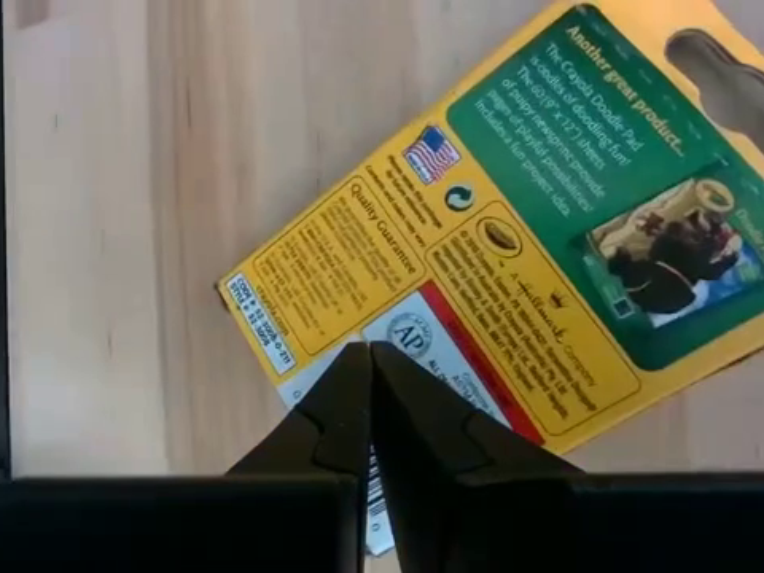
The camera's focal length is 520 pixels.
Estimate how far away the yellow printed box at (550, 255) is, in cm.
9.5
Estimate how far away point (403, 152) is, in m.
0.108
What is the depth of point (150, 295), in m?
0.135
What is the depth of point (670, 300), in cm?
8.6
